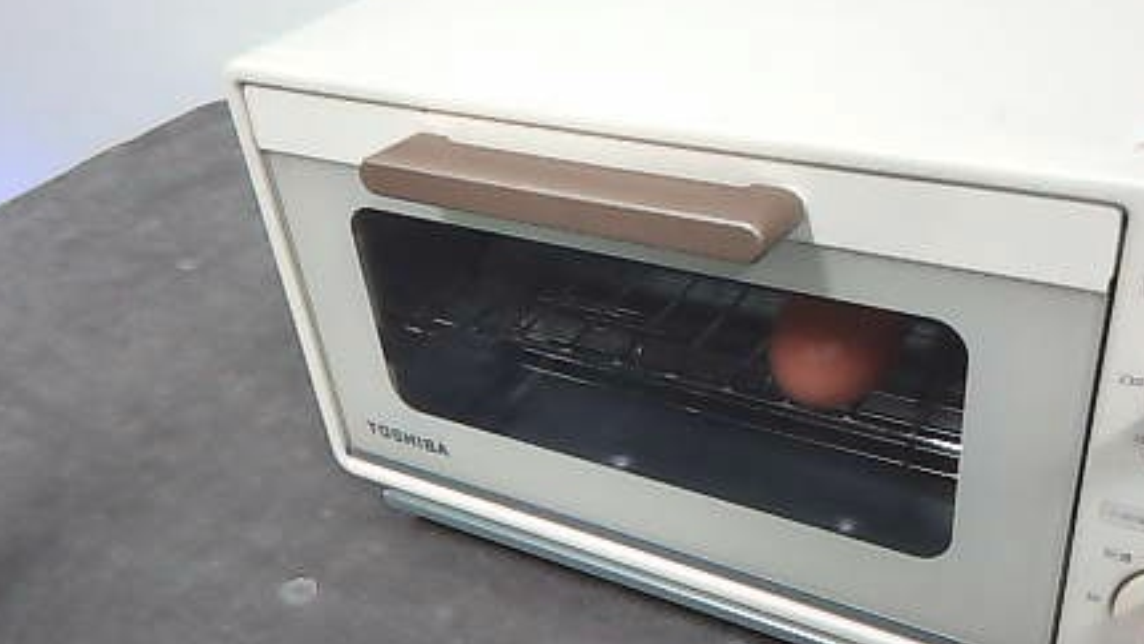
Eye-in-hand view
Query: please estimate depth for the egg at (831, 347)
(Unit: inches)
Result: about 13.8 inches
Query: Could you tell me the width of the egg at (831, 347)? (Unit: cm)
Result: about 3.7 centimetres
